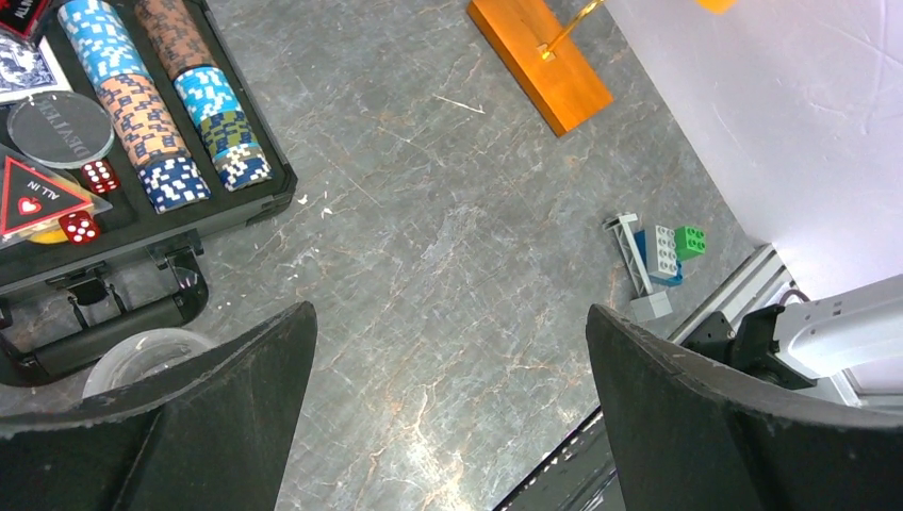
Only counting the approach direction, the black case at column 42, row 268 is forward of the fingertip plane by 107 mm.
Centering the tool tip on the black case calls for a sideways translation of 274 mm left.
